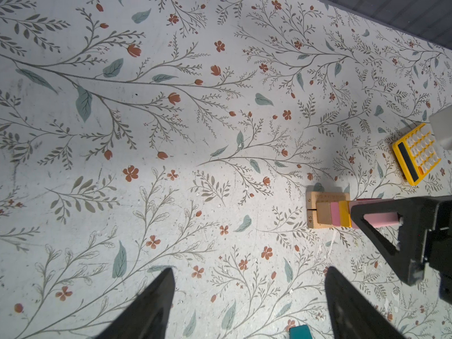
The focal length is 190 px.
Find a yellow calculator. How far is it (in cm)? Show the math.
Position in the image: (416, 152)
Edges: (409, 132), (427, 173)
Size in the image = sqrt((427 - 409)**2 + (173 - 132)**2) = 45 px
Actual size ~ 8.5 cm
Distance = focal length * actual size / size in the image = 190 * 8.5 / 45 = 35.9 cm
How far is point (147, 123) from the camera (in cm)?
23.9
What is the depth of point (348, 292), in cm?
7.5
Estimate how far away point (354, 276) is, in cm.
30.6
